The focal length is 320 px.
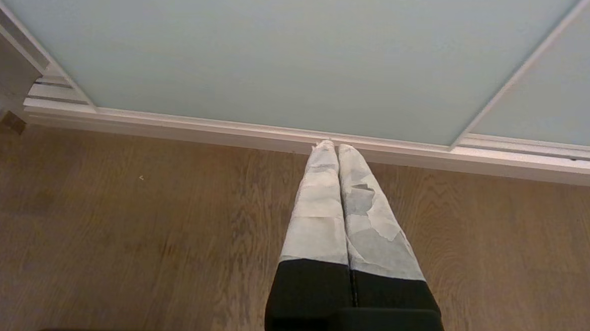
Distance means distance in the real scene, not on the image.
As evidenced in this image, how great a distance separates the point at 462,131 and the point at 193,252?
628mm

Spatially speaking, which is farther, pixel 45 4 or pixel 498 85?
pixel 498 85

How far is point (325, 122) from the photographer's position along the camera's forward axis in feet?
2.294

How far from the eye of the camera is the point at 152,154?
78.5 cm

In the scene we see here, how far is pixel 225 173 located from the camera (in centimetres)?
76.8

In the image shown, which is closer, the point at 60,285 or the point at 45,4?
the point at 45,4

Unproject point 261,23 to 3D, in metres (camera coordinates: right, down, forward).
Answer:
(-0.049, -0.210, 0.480)

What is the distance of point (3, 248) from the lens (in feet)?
2.224

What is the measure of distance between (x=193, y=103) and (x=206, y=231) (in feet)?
0.908

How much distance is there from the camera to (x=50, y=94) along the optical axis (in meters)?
0.772

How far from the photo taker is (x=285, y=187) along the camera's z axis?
2.486 ft

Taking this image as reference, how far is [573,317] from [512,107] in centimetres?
47.1

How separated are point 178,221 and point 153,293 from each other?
0.151 m

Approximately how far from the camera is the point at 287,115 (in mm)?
692

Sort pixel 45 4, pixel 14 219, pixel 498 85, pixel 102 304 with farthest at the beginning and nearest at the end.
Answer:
pixel 14 219, pixel 102 304, pixel 498 85, pixel 45 4

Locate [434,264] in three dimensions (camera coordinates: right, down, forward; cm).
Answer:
(30.4, 21.6, 69.0)

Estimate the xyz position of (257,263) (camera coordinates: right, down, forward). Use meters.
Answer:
(-0.079, 0.207, 0.679)

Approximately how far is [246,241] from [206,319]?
0.168m

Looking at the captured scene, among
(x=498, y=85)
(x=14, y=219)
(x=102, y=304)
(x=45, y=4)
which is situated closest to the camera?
(x=45, y=4)

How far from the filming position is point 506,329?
2.093 feet

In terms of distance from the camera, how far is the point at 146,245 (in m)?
0.689

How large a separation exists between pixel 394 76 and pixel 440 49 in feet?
0.282

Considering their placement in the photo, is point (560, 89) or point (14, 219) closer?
point (560, 89)
